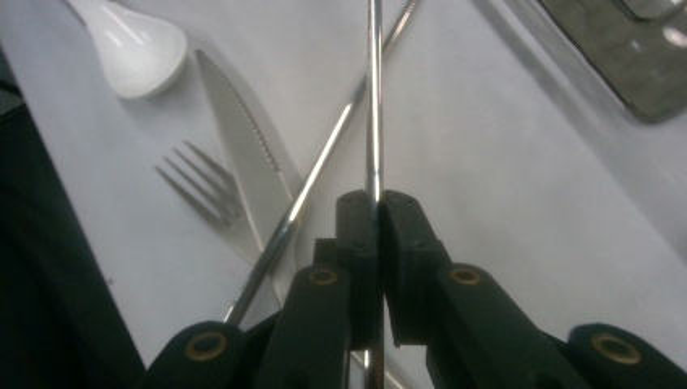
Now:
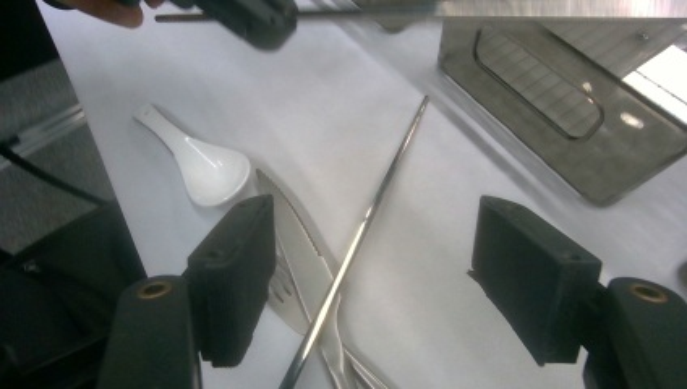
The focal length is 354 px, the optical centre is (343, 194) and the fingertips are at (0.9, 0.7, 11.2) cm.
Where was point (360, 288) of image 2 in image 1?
[326, 211]
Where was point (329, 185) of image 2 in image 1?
[295, 77]
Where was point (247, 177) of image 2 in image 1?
[181, 59]
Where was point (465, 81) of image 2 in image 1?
out of view
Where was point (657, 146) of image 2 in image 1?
out of view
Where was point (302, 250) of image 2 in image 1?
[254, 163]
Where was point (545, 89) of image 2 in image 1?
out of view
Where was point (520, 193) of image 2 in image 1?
[546, 101]
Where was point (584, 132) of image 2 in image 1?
[658, 12]
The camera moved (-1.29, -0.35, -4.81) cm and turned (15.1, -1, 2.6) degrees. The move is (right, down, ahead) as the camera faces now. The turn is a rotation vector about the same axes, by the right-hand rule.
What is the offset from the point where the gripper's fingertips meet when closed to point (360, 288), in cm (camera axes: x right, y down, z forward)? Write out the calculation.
In image 1: (326, 211)
Lens distortion: small
Without the rotation = (326, 211) rotated by (-15.1, 1, -2.6) degrees = (335, 309)
Parallax in x = 335 - 360 = -25 px
Pixels from centre = 335 - 343 = -8 px
Depth = (focal length * move right - pixels from centre * move ahead) / parallax = (354 * (-1.29) - (-8) * (-4.81)) / (-25) = (-456.66 - 38.48) / (-25) = -495.14 / (-25) = 19.8 cm
Right of the camera = (x - centre x) * depth / focal length = (360 - 343) * 19.8 / 354 = 1.0 cm
Down from the camera = (y - centre y) * depth / focal length = (288 - 194) * 19.8 / 354 = 5.3 cm
Offset = (right, down, depth) - fingertips = (1.0, 5.3, 19.8) - (0.9, 0.7, 11.2) = (0.1, 4.6, 8.6) cm
Between the fingers? no
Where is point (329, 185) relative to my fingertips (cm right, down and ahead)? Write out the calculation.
In image 1: (295, 77)
Lens distortion: small
Without the rotation = (295, 77) rotated by (-15.1, 1, -2.6) degrees = (301, 176)
Parallax in x = 301 - 329 = -28 px
Pixels from centre = 301 - 343 = -42 px
Depth = (focal length * move right - pixels from centre * move ahead) / parallax = (354 * (-1.29) - (-42) * (-4.81)) / (-28) = (-456.66 - 202.02) / (-28) = -658.68 / (-28) = 23.5 cm
Right of the camera = (x - centre x) * depth / focal length = (329 - 343) * 23.5 / 354 = -0.9 cm
Down from the camera = (y - centre y) * depth / focal length = (185 - 194) * 23.5 / 354 = -0.6 cm
Offset = (right, down, depth) - fingertips = (-0.9, -0.6, 23.5) - (0.9, 0.7, 11.2) = (-1.8, -1.3, 12.3) cm
Between the fingers? no
